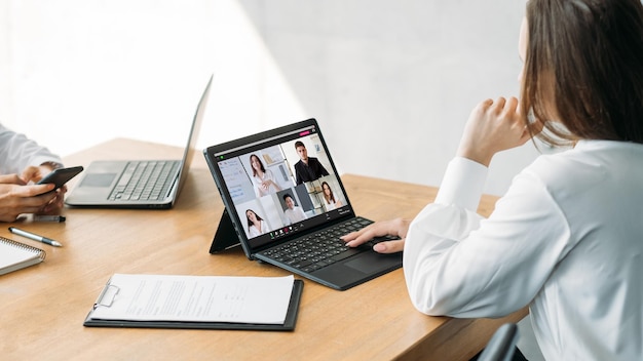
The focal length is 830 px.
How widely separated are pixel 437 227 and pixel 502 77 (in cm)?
168

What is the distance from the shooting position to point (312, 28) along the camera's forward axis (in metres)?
3.48

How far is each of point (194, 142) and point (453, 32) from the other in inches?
53.6

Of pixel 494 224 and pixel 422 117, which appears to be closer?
pixel 494 224

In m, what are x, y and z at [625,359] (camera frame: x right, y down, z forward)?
(0.46, 0.27, 1.27)

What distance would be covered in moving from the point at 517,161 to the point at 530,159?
53 millimetres

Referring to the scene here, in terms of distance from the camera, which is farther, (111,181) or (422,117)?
(422,117)

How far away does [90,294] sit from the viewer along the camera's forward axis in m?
1.46

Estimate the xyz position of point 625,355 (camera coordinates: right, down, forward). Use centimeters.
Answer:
(46, 27, 127)

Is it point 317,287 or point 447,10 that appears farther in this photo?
point 447,10

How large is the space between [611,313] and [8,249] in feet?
3.66

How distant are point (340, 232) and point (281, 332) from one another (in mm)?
400

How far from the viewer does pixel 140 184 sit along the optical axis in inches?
77.8

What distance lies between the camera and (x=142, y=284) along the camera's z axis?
1.48 meters

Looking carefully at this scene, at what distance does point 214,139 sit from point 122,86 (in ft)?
2.00

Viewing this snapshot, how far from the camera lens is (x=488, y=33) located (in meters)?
2.96

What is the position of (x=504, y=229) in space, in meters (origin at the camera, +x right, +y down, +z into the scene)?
(0.28, 0.07, 1.25)

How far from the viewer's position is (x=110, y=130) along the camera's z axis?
4.32 metres

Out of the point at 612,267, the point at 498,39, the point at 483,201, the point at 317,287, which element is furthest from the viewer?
the point at 498,39

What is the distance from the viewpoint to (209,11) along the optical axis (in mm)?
3805

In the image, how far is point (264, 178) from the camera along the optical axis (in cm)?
165

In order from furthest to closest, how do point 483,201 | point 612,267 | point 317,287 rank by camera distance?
point 483,201
point 317,287
point 612,267

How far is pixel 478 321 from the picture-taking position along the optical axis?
1.44 meters
